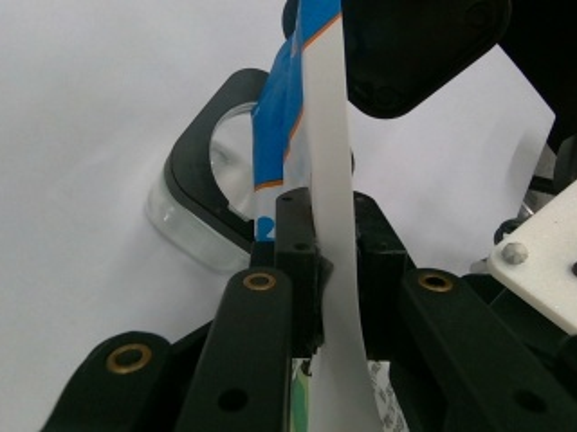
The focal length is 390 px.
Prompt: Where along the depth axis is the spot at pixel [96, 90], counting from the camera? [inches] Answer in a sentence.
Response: From where the picture was taken, the spot at pixel [96, 90] is about 8.9 inches away.

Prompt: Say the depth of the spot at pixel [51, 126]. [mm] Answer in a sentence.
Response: Along the camera's viewing axis, the spot at pixel [51, 126] is 209 millimeters out.

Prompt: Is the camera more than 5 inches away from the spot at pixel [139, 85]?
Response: Yes.

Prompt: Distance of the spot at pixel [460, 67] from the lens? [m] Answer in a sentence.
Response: The spot at pixel [460, 67] is at a depth of 0.161 meters.

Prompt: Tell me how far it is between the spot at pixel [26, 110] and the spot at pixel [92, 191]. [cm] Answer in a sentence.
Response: Between the spot at pixel [26, 110] and the spot at pixel [92, 191], the distance is 5.5 centimeters.

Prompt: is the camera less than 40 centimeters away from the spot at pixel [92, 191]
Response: Yes.

